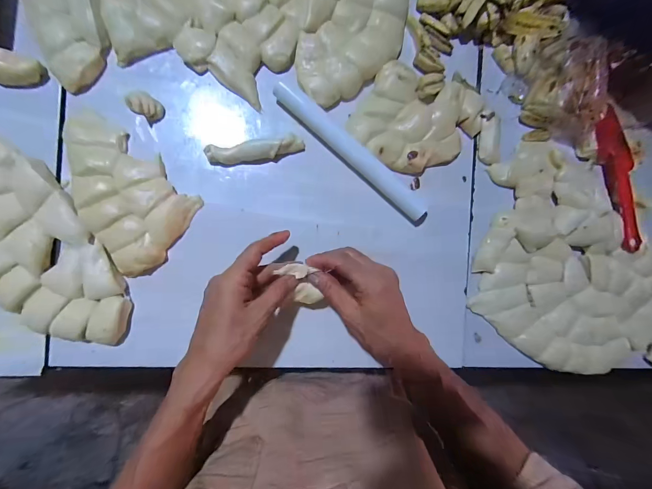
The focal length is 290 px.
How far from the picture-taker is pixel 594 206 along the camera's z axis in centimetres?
38.5

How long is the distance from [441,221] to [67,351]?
484 millimetres

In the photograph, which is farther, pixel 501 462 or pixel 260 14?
pixel 260 14

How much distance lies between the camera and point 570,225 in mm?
383

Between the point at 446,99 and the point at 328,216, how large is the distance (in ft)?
0.686

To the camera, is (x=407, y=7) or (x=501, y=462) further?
(x=407, y=7)

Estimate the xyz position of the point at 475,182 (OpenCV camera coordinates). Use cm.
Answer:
(20.0, -8.2, 39.2)

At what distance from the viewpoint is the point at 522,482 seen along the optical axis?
0.913 ft

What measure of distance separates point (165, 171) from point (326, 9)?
10.48 inches

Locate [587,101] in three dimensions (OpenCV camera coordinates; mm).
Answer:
(331, -181, 372)

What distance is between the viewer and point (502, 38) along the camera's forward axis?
387 mm

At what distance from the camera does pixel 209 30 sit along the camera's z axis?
1.111ft

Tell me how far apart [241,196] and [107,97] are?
0.601 ft

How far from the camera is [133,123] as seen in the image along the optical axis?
33.7 cm

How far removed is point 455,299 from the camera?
0.395m

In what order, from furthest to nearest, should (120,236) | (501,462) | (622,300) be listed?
(622,300), (120,236), (501,462)

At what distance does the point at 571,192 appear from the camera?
0.385 metres

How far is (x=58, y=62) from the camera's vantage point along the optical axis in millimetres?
316

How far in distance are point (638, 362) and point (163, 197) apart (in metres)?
0.677

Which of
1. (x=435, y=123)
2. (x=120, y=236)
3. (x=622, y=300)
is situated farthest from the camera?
(x=622, y=300)

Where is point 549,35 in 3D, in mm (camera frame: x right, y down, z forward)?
(286, -267, 375)

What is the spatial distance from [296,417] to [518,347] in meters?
0.309
